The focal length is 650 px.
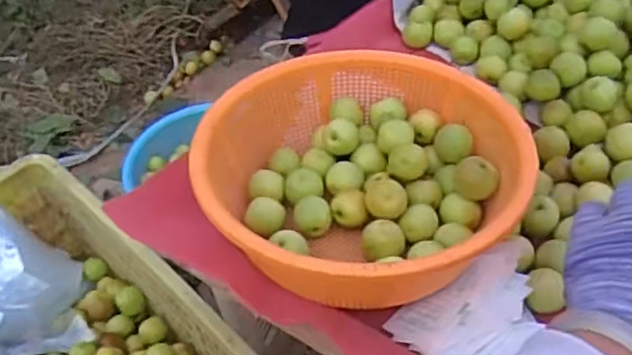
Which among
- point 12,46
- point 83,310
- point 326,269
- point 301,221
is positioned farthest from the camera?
point 12,46

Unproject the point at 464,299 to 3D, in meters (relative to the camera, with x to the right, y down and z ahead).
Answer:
(0.115, 0.094, 0.500)

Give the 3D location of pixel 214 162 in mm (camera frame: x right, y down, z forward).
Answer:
(-83, -13, 535)

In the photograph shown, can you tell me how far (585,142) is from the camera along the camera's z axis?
596mm

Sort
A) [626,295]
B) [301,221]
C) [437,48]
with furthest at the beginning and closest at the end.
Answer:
1. [437,48]
2. [301,221]
3. [626,295]

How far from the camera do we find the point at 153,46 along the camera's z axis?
1390 millimetres

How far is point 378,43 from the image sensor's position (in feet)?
2.443

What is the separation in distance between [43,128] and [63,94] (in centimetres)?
9.9

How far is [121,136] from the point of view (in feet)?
4.084

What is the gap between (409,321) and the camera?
51.0 centimetres

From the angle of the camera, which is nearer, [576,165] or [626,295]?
[626,295]

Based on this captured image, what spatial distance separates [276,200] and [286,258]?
0.323ft

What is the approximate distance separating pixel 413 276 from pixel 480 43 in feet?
1.091

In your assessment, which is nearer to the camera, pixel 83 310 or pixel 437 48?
pixel 437 48

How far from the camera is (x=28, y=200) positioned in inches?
34.14

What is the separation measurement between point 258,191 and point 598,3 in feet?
1.308

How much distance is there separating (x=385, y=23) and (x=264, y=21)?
739 millimetres

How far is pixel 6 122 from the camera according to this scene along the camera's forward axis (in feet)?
4.374

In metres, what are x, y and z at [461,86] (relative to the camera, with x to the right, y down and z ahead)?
(0.128, -0.080, 0.573)

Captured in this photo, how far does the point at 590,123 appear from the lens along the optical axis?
596 mm

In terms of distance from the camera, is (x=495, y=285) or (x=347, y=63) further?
(x=347, y=63)

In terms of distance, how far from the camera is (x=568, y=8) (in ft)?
2.231

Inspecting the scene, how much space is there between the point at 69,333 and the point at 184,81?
67.7cm
